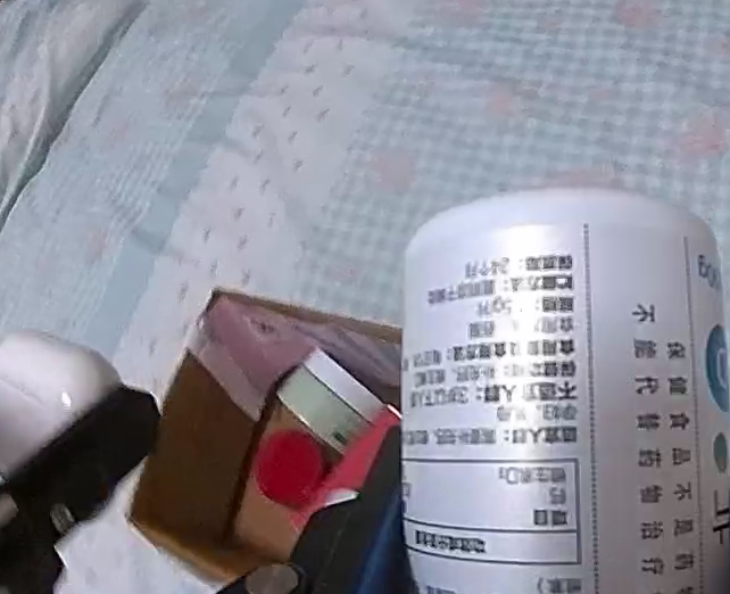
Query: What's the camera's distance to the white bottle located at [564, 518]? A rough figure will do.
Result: ~73 millimetres
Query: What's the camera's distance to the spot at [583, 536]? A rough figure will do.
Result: ~72 millimetres
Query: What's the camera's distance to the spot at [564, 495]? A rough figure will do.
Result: ~74 millimetres
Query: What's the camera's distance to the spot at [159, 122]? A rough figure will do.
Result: ~775 millimetres
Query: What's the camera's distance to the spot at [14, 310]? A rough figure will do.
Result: ~747 millimetres
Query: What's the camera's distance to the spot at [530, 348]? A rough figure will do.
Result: ~78 millimetres
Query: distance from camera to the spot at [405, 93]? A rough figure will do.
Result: ~610 millimetres
